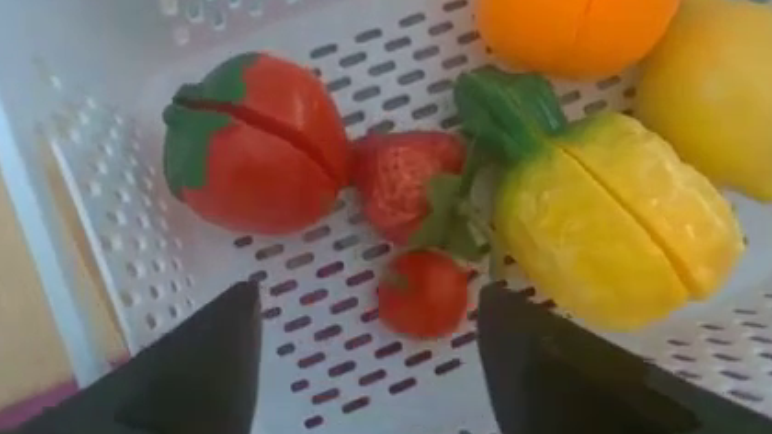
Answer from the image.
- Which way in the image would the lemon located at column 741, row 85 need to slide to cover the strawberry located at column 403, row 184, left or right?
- left
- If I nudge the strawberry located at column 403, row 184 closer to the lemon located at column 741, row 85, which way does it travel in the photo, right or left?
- right
